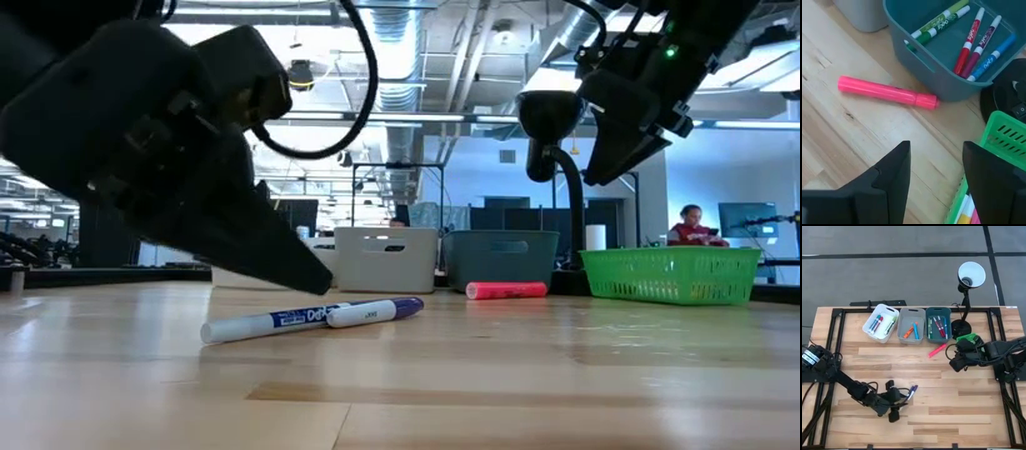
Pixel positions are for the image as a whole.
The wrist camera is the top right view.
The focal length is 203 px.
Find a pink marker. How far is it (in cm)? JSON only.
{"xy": [887, 92], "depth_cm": 23.6}
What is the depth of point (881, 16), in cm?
25.7
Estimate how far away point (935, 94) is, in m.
0.246
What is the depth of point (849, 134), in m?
0.228
